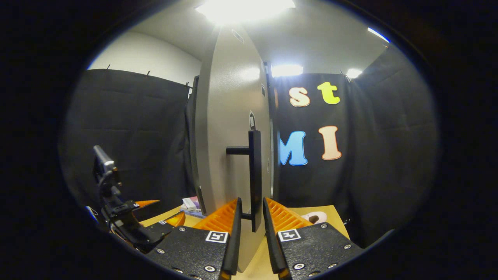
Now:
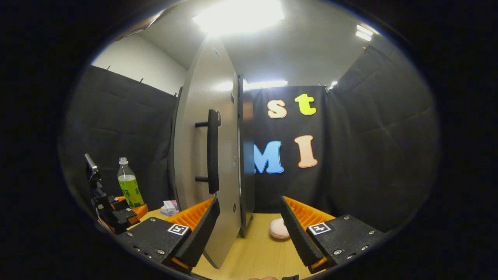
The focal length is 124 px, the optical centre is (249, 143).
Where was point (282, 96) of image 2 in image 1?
[304, 83]
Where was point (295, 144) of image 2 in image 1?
[319, 135]
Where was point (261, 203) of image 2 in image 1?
[284, 197]
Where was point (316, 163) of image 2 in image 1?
[339, 155]
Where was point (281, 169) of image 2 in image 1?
[304, 161]
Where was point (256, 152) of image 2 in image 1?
[280, 142]
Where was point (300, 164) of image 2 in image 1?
[324, 156]
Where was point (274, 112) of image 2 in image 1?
[296, 100]
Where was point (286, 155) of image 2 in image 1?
[309, 147]
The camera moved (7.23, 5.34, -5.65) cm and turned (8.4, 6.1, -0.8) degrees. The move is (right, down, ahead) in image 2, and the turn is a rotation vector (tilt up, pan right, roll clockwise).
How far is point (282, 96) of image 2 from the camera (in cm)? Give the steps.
Match in image 1: (304, 83)
Lens distortion: too large to triangulate
Depth ~ 106.8 cm
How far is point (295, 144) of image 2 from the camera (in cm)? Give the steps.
Match in image 1: (319, 135)
Lens distortion: too large to triangulate
Depth ~ 89.2 cm
